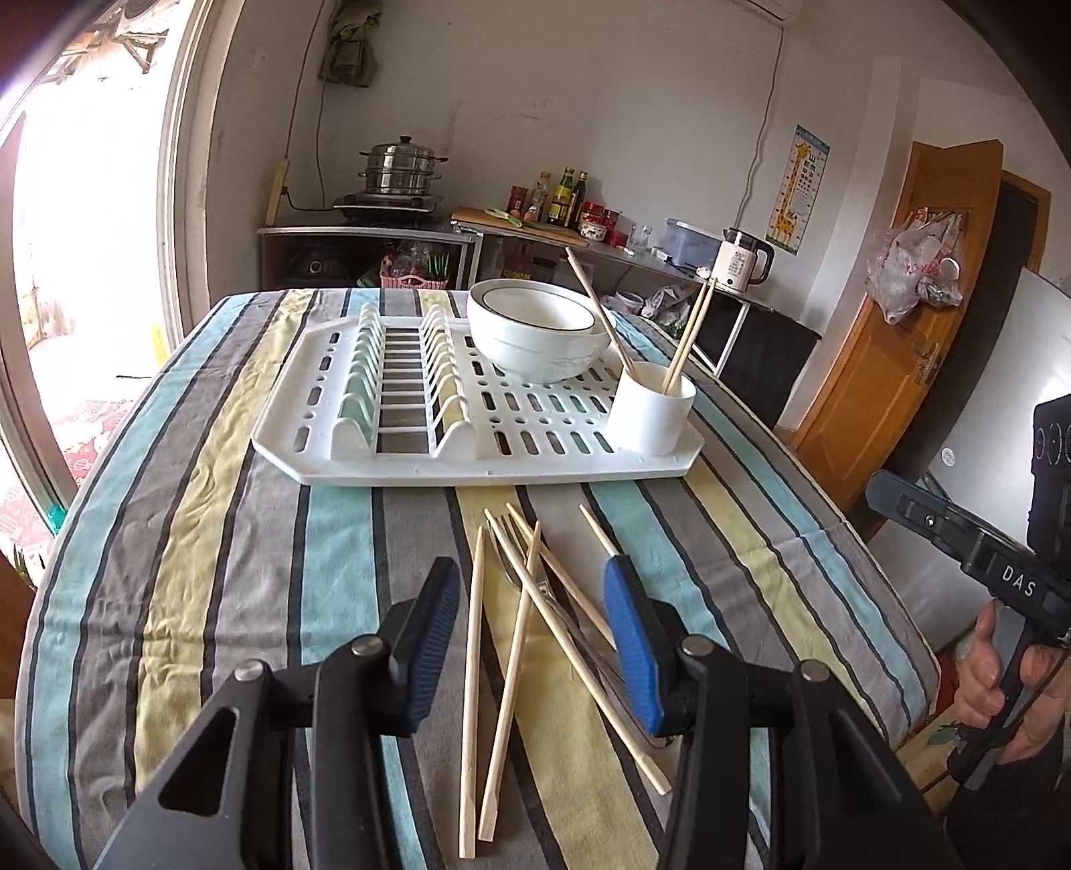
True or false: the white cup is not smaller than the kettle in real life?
false
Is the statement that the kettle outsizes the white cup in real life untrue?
no
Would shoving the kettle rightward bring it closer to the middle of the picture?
no
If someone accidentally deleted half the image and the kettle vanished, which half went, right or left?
right
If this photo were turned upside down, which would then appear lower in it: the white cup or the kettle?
the kettle
